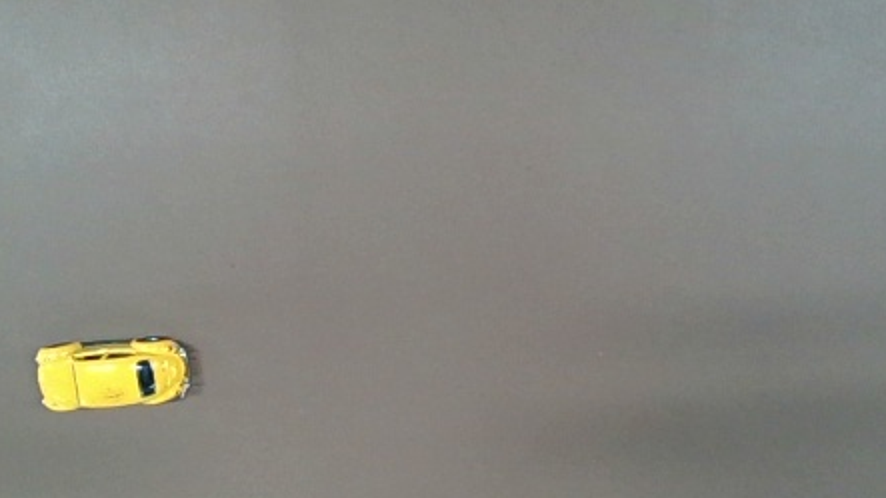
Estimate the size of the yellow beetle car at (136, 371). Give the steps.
Real size ≈ 10.5 cm
Edge pixels: (38, 379), (189, 368)
Size in pixels = √((189 − 38)² + (379 − 368)²) = 151 px
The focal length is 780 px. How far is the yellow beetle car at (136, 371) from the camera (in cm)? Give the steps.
Distance = focal length × real size ÷ size in pixels = 780 × 10.5 ÷ 151 = 54.2 cm
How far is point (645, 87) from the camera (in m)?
0.509
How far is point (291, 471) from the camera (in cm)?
56.7
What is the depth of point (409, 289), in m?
0.539
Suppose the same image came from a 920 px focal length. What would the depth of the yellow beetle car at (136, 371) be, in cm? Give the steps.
Distance = focal length × real size ÷ size in pixels = 920 × 10.5 ÷ 151 = 64.0 cm
